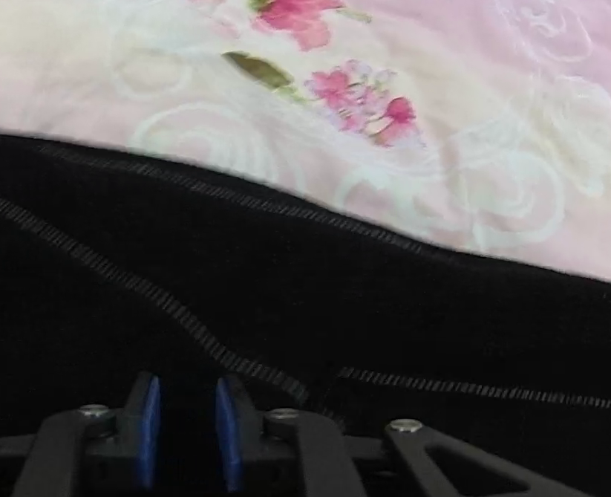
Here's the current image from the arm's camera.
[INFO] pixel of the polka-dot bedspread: Not in view.
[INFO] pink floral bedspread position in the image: x=272, y=1
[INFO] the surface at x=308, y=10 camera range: 34.9 cm.
